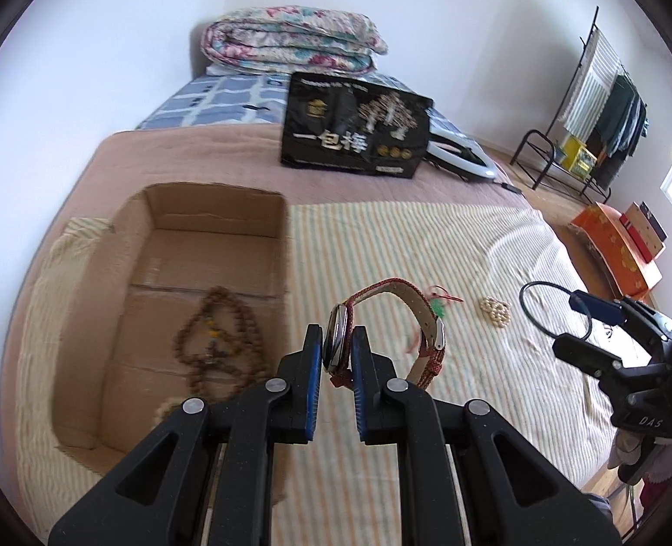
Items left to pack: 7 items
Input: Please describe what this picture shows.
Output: A black two-jawed gripper holds a wristwatch above a bed covered with a striped cloth, with an open carton, some small accessories and a black package on the bed, and a clothes rack in the background.
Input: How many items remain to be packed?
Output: There are 7 items left to pack.
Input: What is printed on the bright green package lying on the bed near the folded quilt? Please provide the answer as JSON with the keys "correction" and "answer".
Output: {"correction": "The package near the folded quilt is black, not bright green.", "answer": "It bears light-coloured Chinese characters and a pale branching design."}
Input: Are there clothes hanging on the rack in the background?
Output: Yes, several garments are hanging on the rack.
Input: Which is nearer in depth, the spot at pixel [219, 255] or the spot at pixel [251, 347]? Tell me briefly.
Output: I'd say the spot at pixel [251, 347].
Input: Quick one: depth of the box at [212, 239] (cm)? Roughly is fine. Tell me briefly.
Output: Close to 27 cm.
